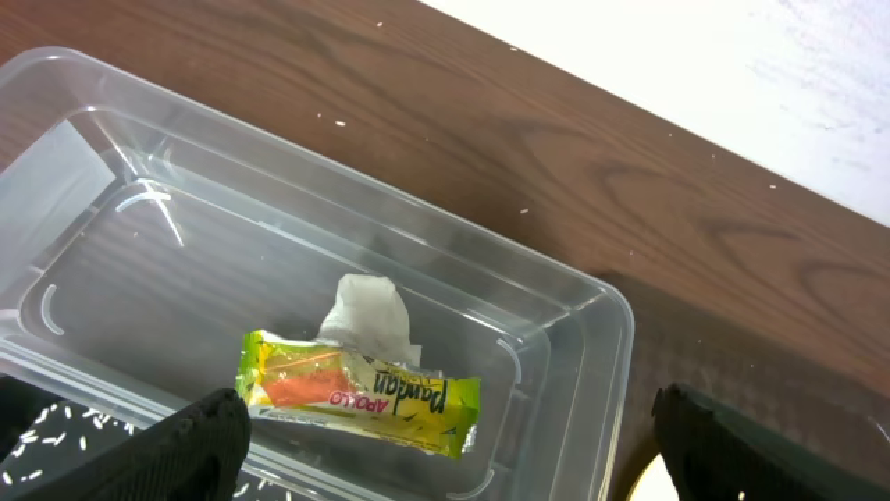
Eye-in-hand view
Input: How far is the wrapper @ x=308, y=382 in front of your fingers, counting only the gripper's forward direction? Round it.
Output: 12 cm
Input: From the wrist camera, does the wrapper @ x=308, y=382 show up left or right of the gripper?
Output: Left
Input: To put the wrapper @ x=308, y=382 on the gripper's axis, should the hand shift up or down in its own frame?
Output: Down
